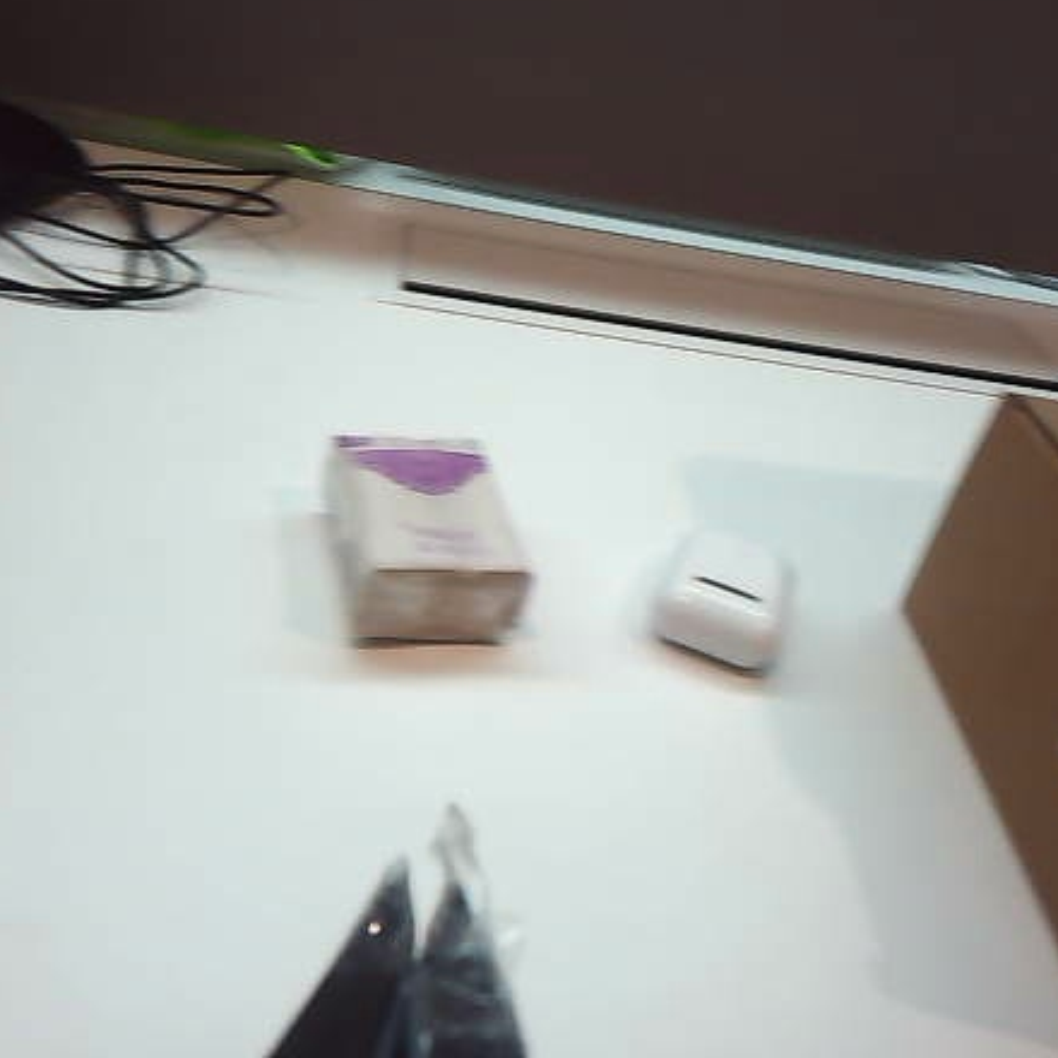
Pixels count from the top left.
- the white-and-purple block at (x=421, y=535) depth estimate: 31.9 cm.
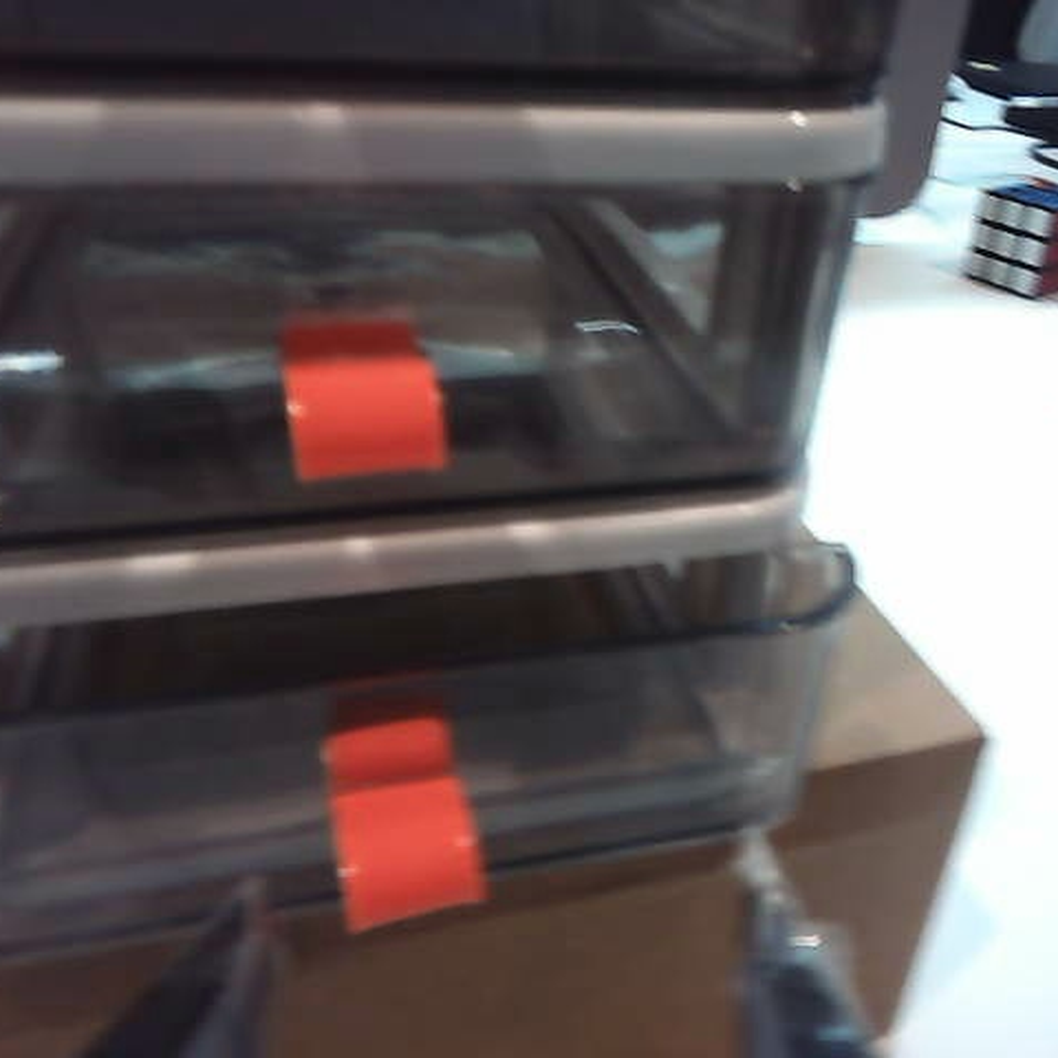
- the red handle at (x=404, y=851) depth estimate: 13.0 cm.
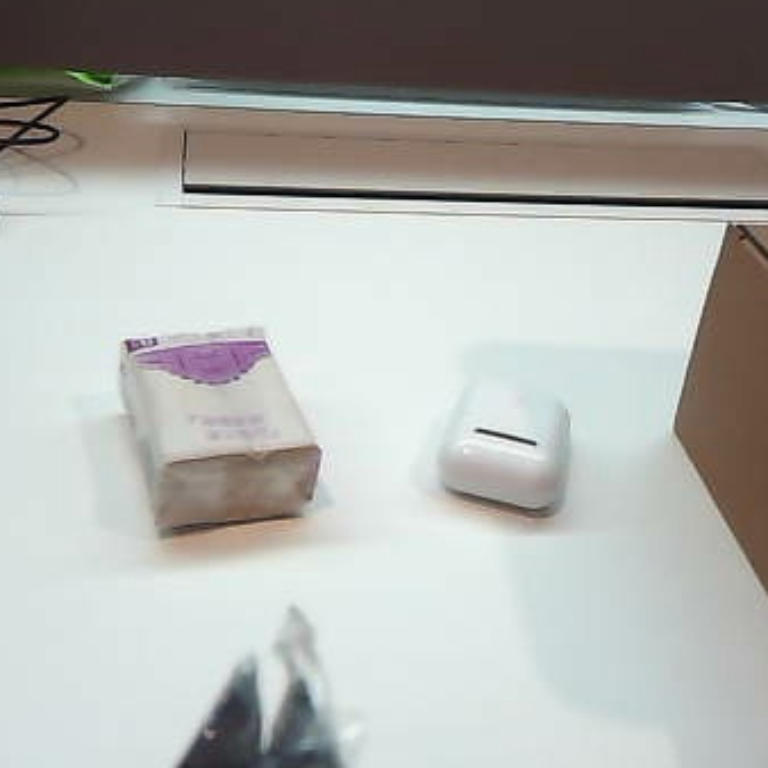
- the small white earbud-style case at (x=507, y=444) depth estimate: 34.1 cm.
